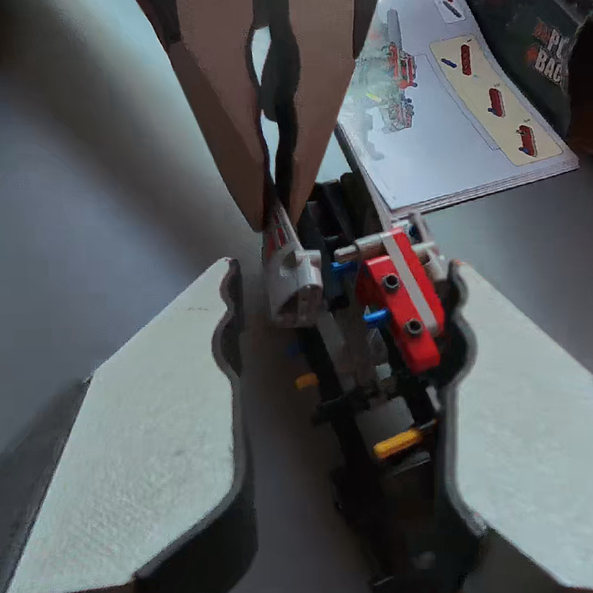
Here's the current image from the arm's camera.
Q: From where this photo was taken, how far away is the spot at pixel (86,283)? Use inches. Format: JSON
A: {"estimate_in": 11}
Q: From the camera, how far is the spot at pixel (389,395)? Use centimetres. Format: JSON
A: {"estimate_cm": 19}
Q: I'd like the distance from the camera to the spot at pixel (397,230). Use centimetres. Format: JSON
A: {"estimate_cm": 18}
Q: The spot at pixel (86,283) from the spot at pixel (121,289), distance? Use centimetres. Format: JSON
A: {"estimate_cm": 2}
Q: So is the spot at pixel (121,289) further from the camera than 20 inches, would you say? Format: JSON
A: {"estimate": false}
